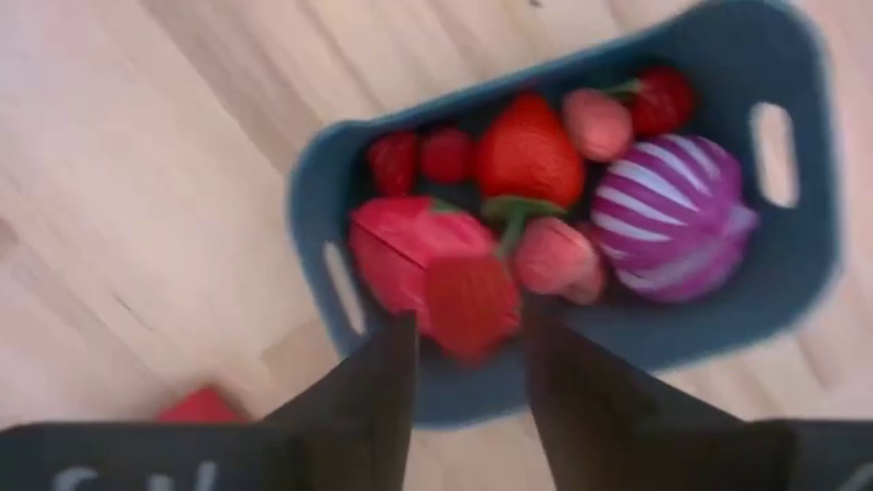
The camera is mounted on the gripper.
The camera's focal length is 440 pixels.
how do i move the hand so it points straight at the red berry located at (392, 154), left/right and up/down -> left 1.0 in, up 1.2 in
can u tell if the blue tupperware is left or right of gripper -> right
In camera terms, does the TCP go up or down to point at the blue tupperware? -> up
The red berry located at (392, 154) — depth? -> approx. 6.3 in
